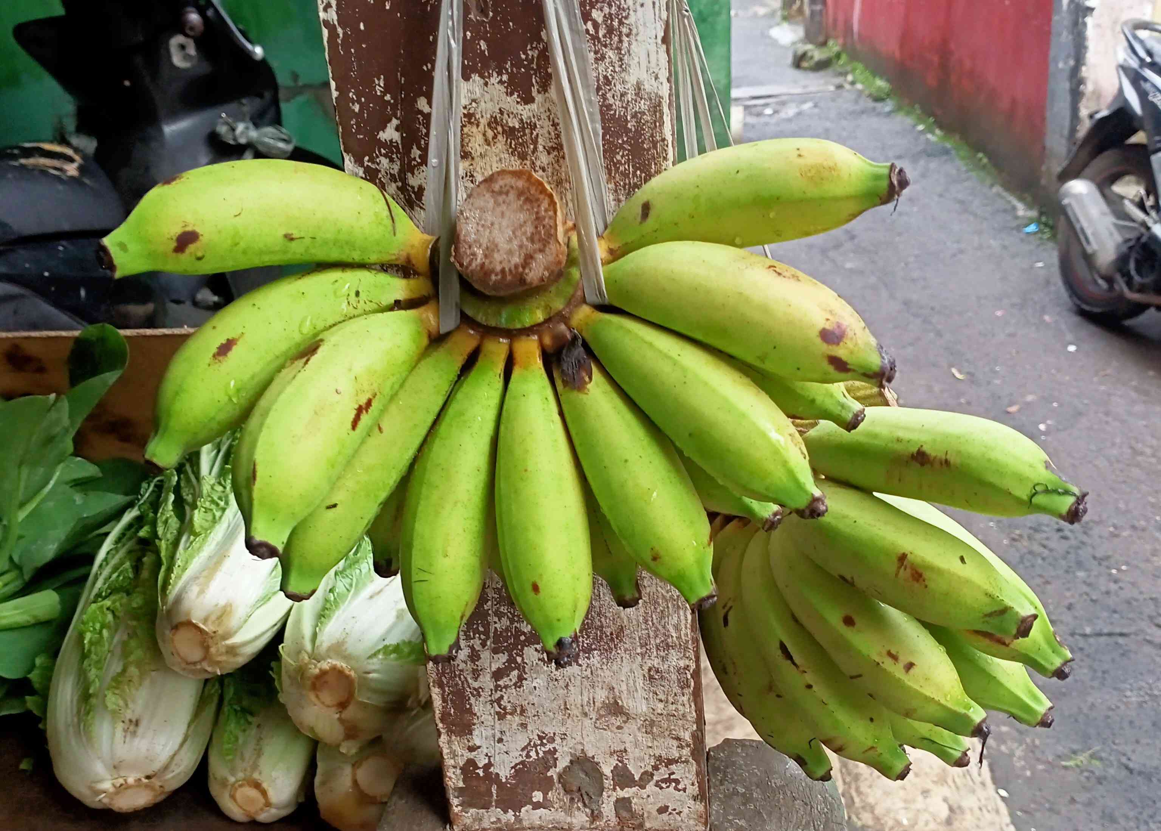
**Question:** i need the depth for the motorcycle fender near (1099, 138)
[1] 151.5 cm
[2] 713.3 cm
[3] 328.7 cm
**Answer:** [3]

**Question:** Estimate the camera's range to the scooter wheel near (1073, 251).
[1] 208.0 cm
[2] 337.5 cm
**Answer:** [2]

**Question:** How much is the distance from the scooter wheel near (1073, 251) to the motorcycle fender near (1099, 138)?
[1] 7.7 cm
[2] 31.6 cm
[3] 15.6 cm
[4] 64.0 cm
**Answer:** [2]

